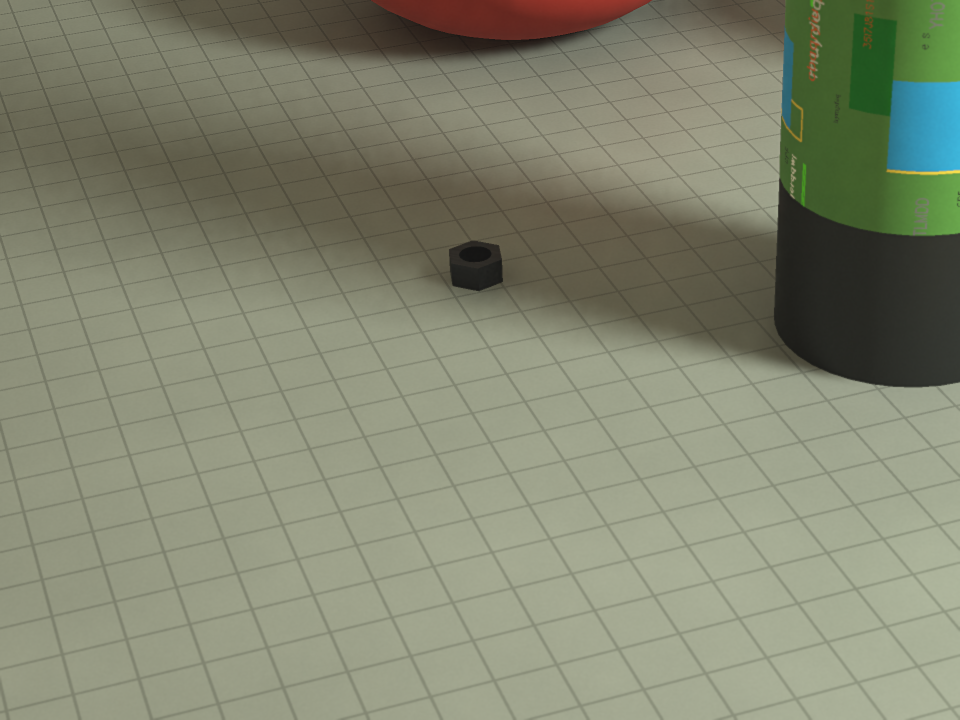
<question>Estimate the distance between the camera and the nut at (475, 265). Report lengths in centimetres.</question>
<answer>around 53.8 centimeters</answer>
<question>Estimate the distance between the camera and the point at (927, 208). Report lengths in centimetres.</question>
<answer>around 47.1 centimeters</answer>
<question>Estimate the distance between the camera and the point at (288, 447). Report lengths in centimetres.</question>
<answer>around 48.5 centimeters</answer>
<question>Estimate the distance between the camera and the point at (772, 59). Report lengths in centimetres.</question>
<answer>around 65.2 centimeters</answer>
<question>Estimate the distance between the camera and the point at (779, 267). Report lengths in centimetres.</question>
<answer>around 51.0 centimeters</answer>
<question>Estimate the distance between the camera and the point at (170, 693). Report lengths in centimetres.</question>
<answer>around 41.5 centimeters</answer>
